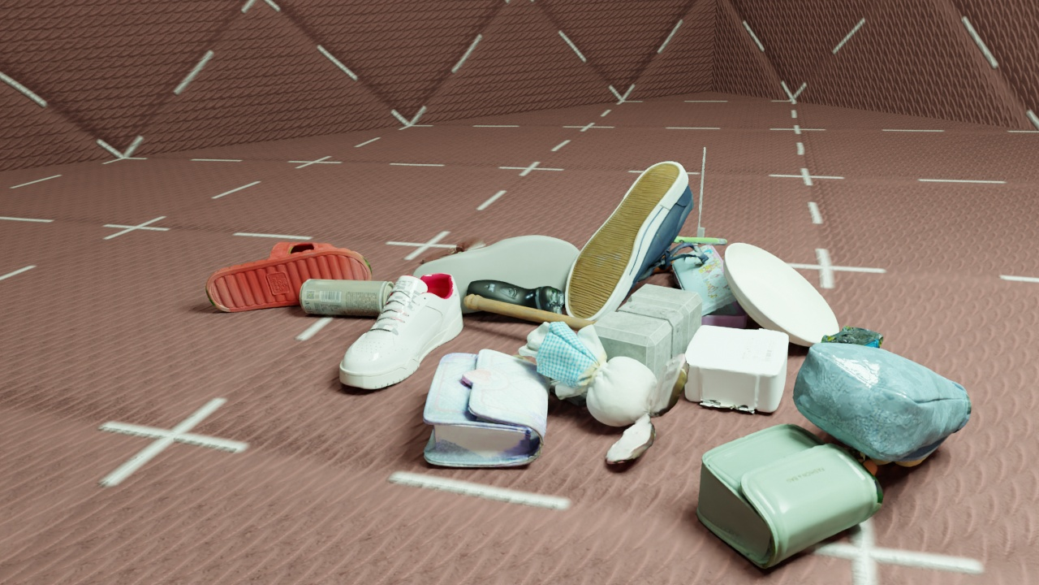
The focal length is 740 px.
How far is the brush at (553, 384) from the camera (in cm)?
90.0
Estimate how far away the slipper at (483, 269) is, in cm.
113.2
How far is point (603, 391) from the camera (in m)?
0.757
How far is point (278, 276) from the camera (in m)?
1.135
